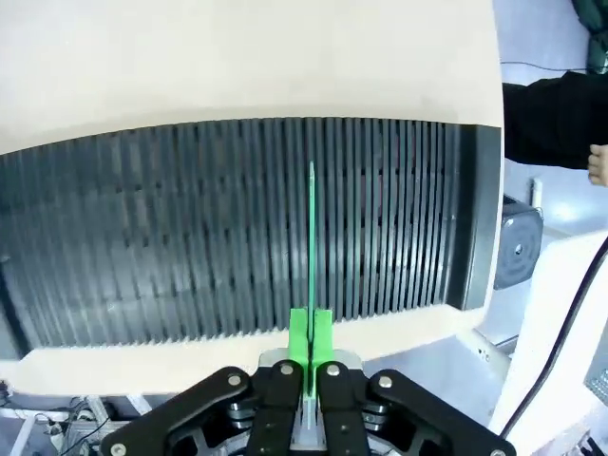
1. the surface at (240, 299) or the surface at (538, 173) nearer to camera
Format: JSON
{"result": "surface at (240, 299)"}
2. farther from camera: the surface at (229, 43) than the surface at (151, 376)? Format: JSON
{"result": false}
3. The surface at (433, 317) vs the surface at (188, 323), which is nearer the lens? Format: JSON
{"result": "surface at (188, 323)"}
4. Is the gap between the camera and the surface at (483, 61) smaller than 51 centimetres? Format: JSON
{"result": true}
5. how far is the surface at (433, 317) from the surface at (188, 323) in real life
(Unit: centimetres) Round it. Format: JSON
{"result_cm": 26}
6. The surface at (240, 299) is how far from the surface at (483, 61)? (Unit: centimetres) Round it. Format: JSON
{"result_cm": 33}
